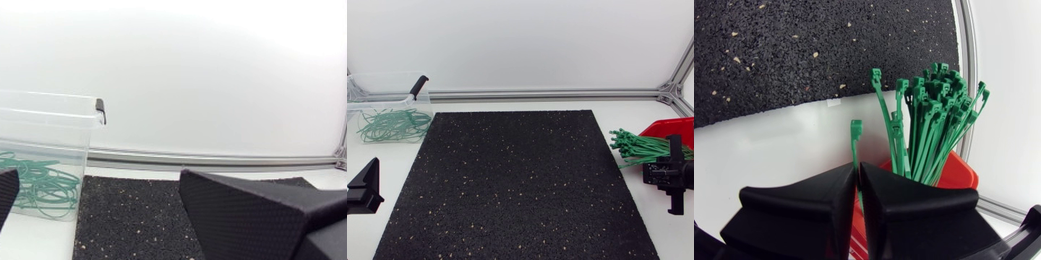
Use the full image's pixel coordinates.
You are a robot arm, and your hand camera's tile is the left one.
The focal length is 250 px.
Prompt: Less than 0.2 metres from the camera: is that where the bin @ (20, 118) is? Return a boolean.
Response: False

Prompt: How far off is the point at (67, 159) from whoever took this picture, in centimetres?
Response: 32.1 centimetres

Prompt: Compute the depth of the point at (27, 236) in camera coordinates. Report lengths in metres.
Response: 0.289 metres

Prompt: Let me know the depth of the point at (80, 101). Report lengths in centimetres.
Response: 46.1 centimetres

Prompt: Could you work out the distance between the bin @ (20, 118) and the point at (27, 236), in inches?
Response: 6.7 inches

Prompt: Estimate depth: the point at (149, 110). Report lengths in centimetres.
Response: 64.0 centimetres

